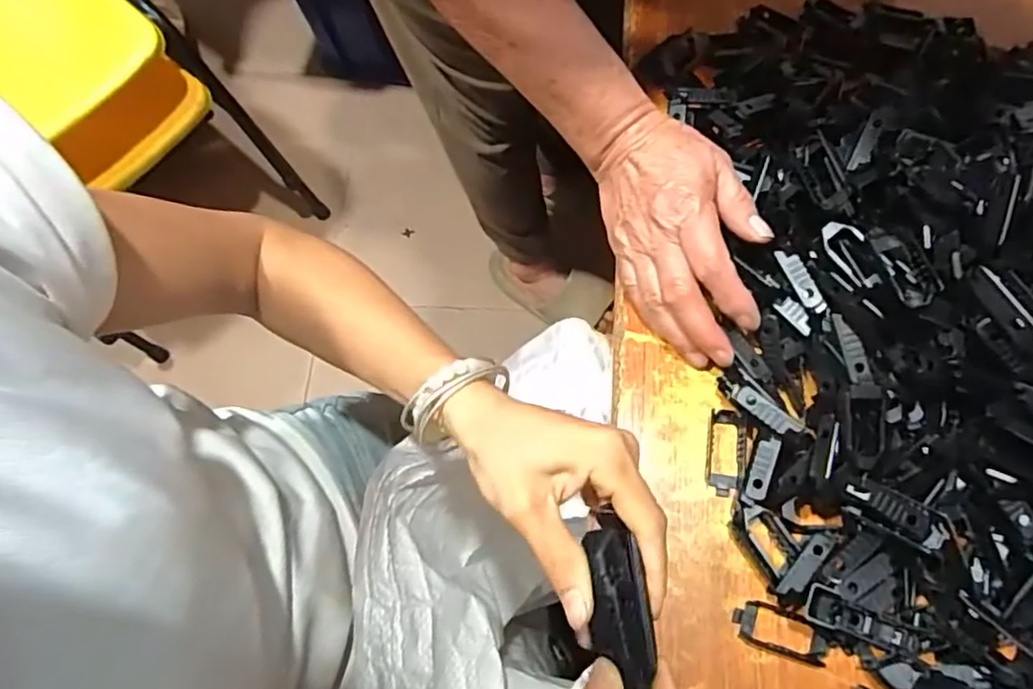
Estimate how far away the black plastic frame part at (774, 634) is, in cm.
34.6
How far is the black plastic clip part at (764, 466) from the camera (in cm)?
36.5
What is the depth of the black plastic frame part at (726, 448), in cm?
37.8
